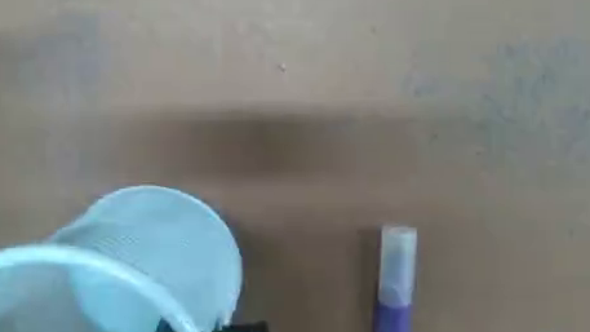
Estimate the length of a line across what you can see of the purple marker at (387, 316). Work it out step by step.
Physical size ~ 1.6 cm
Opposite edges: (374, 315), (410, 318)
Size in pixels = sqrt((410 - 374)**2 + (318 - 315)**2) = 36 px
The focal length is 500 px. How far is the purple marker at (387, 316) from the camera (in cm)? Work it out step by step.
Depth = focal length * physical size / size in pixels = 500 * 1.6 / 36 = 22.2 cm
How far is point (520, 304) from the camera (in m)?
0.235
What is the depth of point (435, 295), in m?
0.235
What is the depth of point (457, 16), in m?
0.209
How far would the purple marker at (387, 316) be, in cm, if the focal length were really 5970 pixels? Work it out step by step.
Depth = focal length * physical size / size in pixels = 5970 * 1.6 / 36 = 265.3 cm
